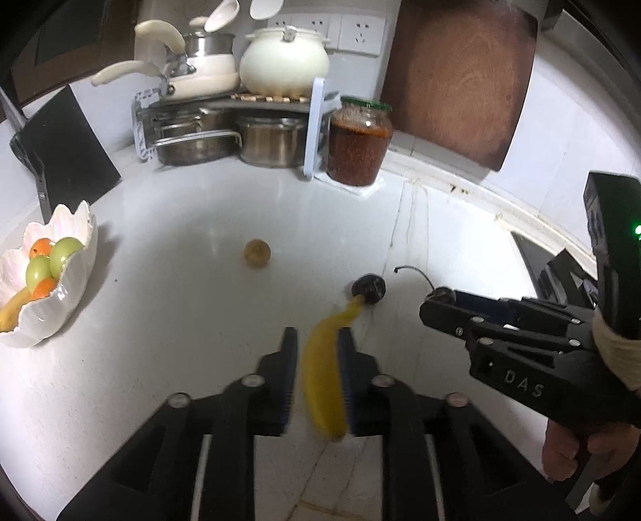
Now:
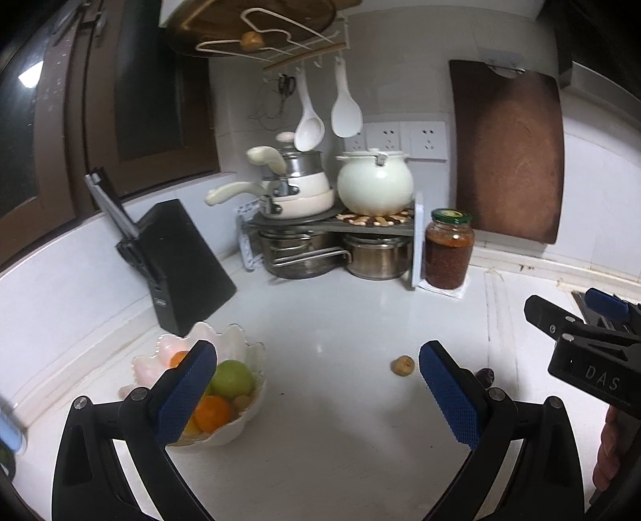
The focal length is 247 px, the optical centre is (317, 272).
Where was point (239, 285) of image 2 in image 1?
[124, 175]
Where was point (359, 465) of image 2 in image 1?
[170, 382]
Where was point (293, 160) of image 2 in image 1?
[199, 41]
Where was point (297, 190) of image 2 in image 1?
[193, 69]
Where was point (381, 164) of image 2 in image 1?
[289, 40]
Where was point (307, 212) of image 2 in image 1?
[202, 92]
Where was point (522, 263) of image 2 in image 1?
[454, 183]
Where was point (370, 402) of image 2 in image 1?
[204, 296]
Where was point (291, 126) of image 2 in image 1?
[208, 12]
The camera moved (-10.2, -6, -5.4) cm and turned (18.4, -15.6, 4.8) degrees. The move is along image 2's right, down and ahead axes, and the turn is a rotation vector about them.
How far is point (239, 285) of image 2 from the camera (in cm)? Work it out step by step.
In image 1: (124, 175)
Lens distortion: too large to triangulate
Depth by eye: about 54.8 cm
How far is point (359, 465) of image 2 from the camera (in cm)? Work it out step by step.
In image 1: (170, 382)
Lens distortion: too large to triangulate
Depth by eye: about 18.5 cm
